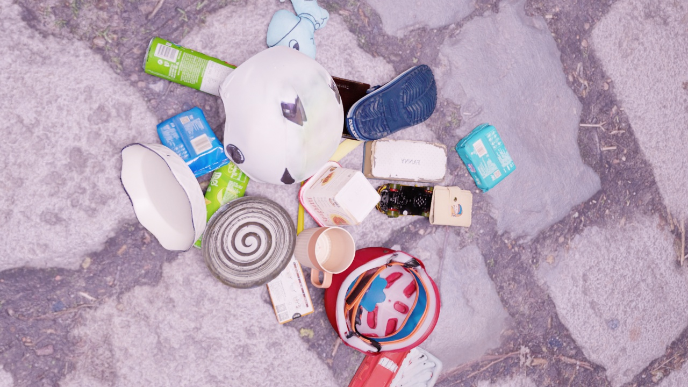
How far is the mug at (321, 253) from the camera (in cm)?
93.1
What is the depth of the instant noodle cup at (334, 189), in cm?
94.8
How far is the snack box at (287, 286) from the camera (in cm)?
98.7
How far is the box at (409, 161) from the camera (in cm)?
102.9
